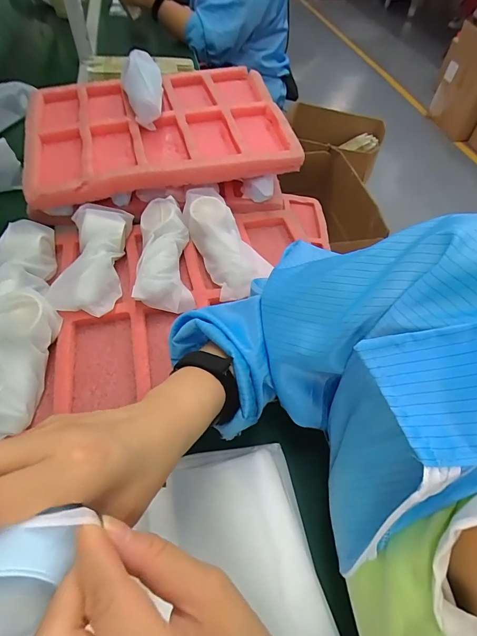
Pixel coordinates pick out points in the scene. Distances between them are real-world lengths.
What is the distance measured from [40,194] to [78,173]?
62mm

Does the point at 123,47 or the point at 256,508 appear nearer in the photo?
the point at 256,508

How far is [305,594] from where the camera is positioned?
0.30 meters

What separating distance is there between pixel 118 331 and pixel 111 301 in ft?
0.14

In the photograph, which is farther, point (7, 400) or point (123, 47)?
point (123, 47)

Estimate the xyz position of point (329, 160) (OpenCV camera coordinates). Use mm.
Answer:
(304, -526, 1173)

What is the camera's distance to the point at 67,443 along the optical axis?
18.3cm

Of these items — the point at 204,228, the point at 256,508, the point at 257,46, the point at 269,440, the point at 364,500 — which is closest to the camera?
the point at 364,500

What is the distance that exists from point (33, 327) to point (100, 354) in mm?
84

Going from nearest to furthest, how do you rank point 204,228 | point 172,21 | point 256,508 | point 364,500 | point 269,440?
point 364,500, point 256,508, point 269,440, point 204,228, point 172,21

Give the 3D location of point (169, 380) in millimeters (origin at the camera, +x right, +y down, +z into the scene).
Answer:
(-56, 51, 285)

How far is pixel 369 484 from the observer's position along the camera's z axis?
0.24 m

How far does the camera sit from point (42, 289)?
474 millimetres

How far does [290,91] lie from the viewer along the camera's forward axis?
51.72 inches

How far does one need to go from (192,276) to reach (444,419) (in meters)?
0.40

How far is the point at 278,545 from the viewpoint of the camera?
0.32 metres

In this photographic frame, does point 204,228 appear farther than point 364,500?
Yes

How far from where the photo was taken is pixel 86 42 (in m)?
0.91

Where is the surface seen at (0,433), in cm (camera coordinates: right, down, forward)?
(-24.7, 12.0, 36.2)

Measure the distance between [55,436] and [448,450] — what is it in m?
0.20

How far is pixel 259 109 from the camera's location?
63.5cm

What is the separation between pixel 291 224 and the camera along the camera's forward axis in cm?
61.5

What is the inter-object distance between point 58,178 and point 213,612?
544mm
